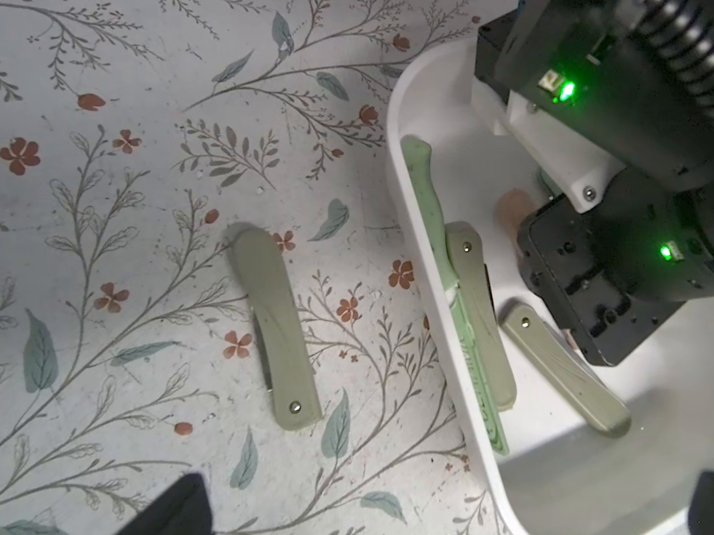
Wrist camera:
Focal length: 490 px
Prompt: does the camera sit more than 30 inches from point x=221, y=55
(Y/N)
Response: N

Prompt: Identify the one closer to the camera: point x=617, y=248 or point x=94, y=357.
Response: point x=617, y=248

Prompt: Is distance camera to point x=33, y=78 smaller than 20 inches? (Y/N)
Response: Y

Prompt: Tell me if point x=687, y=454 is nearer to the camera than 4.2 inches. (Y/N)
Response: N

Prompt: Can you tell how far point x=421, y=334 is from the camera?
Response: 11.3 inches

